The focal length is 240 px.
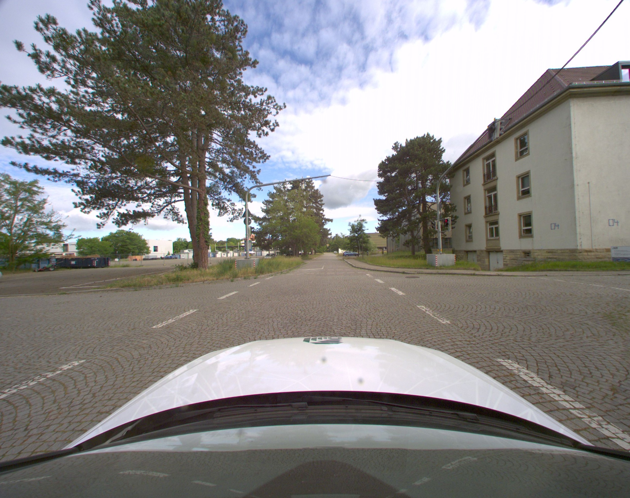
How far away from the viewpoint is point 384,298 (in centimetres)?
698

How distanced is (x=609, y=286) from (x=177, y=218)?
27889 mm

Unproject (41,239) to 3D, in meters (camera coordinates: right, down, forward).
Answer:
(-28.01, -0.81, 23.74)

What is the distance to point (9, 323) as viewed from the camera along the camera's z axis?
19.1 feet

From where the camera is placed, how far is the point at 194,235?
17.9 metres

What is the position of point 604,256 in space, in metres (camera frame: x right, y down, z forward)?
(19.63, 0.60, 16.26)

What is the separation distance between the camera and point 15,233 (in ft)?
75.5

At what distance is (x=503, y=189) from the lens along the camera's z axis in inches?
910

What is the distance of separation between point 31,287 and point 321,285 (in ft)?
53.6

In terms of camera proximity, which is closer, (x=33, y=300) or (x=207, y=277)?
(x=33, y=300)

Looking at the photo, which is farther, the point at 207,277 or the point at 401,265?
the point at 401,265

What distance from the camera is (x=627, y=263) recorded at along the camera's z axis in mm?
13302

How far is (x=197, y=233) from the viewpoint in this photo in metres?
16.9

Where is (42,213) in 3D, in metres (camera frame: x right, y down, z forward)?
(-30.35, -3.67, 25.88)

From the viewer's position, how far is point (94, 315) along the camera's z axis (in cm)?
634

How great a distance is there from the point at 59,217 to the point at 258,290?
3315 centimetres

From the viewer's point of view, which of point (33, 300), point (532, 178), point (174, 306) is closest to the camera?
point (174, 306)

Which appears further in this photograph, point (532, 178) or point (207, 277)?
point (532, 178)

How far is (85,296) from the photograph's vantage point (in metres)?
9.66

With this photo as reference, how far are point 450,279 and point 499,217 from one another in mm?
18303

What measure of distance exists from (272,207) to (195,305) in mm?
49527

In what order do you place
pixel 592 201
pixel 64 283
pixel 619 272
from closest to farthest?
pixel 619 272
pixel 64 283
pixel 592 201

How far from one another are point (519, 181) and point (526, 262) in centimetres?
719
